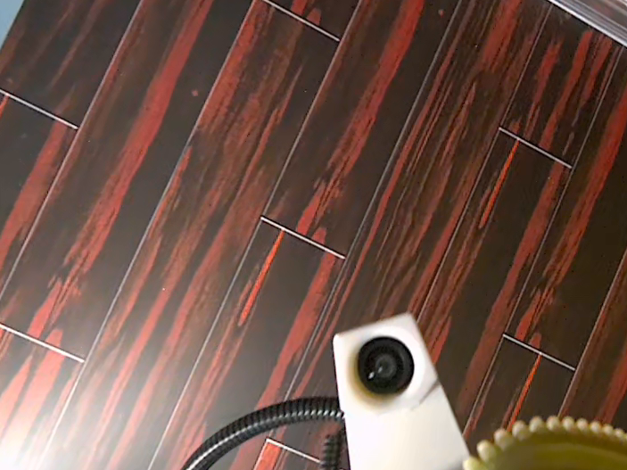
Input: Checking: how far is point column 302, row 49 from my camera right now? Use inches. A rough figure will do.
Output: Depth: 30 inches.
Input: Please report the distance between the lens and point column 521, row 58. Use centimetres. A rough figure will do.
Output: That's 75 centimetres.
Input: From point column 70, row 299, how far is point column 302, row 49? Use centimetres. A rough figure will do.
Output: Roughly 39 centimetres.
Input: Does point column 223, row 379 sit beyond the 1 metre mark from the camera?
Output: No.
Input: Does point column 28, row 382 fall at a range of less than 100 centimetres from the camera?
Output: Yes.
